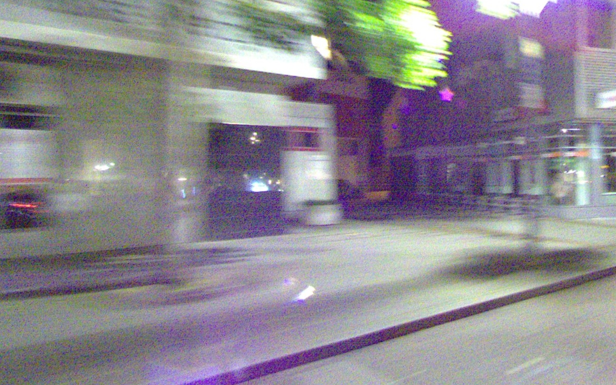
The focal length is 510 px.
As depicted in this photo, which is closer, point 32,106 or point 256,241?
point 32,106

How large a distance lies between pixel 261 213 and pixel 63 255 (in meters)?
3.69

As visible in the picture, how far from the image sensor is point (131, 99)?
9.65m

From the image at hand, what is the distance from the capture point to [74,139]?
916cm

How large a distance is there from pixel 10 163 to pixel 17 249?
4.39 ft

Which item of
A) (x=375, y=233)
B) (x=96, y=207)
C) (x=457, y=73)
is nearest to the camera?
(x=96, y=207)

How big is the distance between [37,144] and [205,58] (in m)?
3.01

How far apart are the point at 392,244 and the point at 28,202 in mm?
6037

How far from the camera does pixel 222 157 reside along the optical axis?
10.4m

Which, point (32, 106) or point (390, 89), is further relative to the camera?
point (390, 89)

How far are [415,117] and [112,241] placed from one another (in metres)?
17.6

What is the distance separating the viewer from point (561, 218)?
47.6 ft

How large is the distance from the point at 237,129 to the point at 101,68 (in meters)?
2.68

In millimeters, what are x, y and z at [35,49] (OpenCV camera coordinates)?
(-4022, -2068, 8023)

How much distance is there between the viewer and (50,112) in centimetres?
884

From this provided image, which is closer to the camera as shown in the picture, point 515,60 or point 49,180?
point 49,180

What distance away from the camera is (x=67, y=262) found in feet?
26.4

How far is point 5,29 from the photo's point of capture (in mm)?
7708

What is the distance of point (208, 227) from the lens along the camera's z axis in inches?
408

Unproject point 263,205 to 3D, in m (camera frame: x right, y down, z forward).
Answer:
(-0.90, 0.26, 11.02)

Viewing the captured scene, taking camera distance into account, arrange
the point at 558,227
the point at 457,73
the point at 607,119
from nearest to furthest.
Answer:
1. the point at 558,227
2. the point at 607,119
3. the point at 457,73

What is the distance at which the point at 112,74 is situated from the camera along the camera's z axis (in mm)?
9481

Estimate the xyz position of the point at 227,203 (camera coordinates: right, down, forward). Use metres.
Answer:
(-1.58, 0.21, 10.56)
